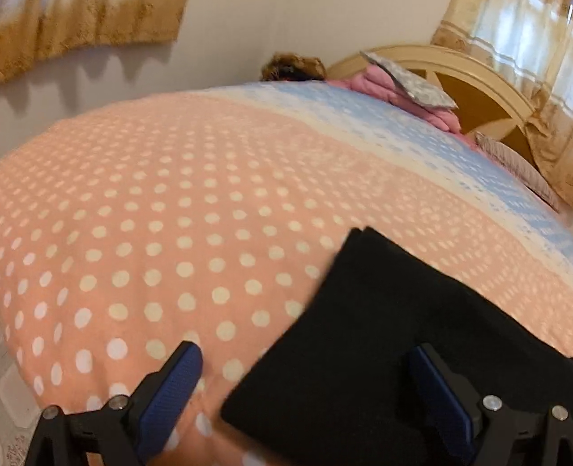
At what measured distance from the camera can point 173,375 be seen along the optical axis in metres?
0.074

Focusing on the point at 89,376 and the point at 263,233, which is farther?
the point at 263,233

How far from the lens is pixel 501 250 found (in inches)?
9.98

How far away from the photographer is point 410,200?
26.7 centimetres

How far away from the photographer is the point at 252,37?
54.97 inches

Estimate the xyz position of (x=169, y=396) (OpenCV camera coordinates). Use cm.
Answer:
(-3.8, 5.0, 7.0)

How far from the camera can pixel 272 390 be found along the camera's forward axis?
0.086 meters

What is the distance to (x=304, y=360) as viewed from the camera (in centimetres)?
9.8

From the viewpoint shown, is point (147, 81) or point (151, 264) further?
point (147, 81)

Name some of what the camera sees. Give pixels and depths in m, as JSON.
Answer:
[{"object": "wooden headboard", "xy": [469, 85], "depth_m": 1.188}, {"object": "pink blanket", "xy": [380, 87], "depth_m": 1.086}]

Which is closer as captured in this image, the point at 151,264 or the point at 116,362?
the point at 116,362

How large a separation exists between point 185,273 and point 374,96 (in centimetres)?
126.1

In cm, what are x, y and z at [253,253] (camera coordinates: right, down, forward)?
(-1.7, 1.0, 14.3)

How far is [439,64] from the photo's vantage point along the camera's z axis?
122.0cm

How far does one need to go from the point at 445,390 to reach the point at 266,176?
0.187 metres

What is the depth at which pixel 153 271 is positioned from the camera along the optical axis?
0.116m

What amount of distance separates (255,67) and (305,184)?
1747mm

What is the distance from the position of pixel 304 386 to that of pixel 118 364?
0.070 meters
